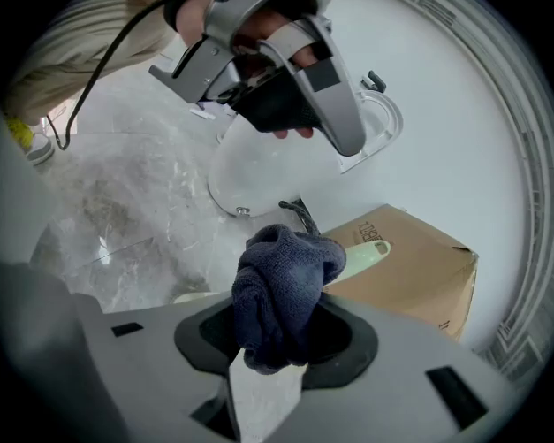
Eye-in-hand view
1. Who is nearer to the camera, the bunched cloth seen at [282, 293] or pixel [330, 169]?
The bunched cloth seen at [282, 293].
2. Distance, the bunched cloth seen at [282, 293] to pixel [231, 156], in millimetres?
Approximately 408 mm.
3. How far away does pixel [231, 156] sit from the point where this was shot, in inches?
Approximately 14.5 in.
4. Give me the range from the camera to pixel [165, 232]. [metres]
Approximately 0.305 m.
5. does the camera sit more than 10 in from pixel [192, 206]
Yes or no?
Yes.
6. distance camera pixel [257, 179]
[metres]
Approximately 0.397 m.
